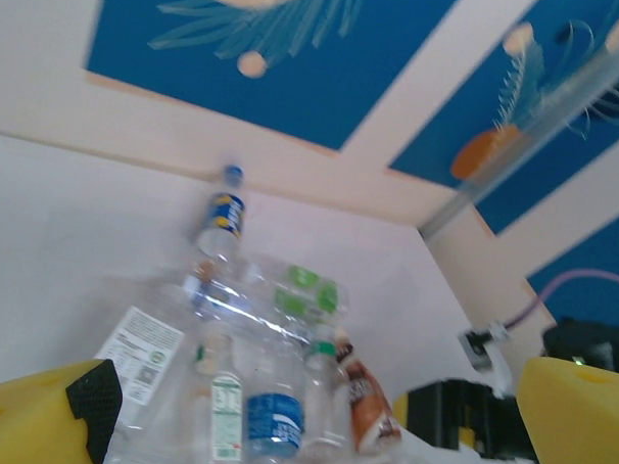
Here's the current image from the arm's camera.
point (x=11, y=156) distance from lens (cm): 49.9
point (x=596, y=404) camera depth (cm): 6.8
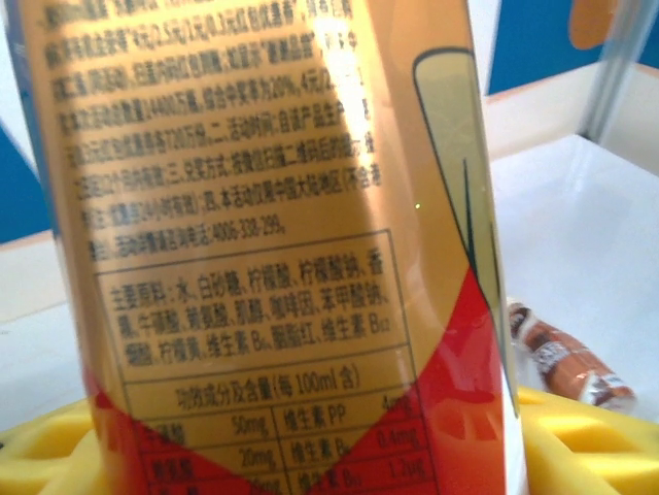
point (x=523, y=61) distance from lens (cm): 66.5
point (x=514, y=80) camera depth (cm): 68.2
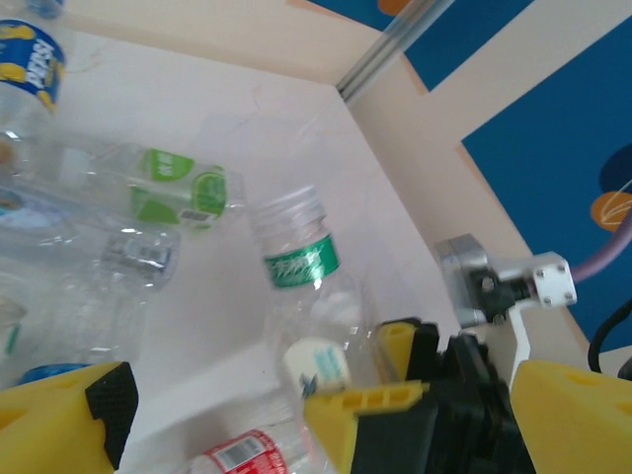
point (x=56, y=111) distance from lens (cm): 36.9
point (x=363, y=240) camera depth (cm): 58.3
